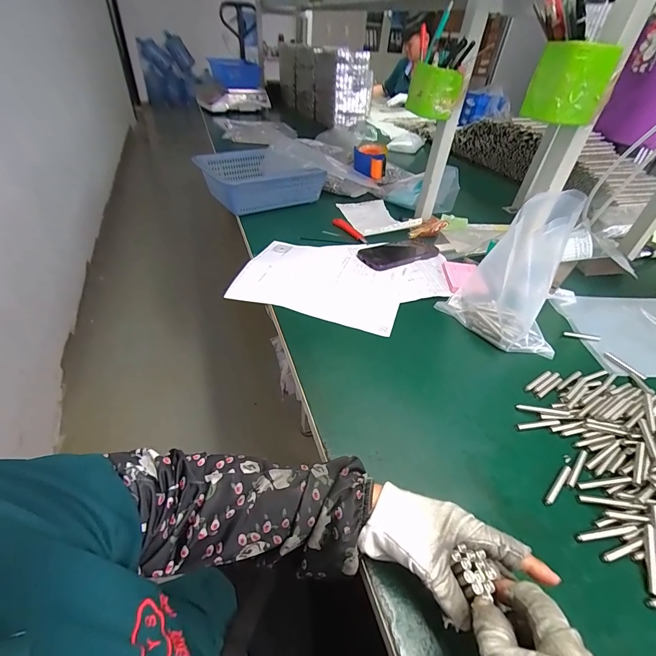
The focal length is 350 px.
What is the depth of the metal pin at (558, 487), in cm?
37.1
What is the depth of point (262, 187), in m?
0.858
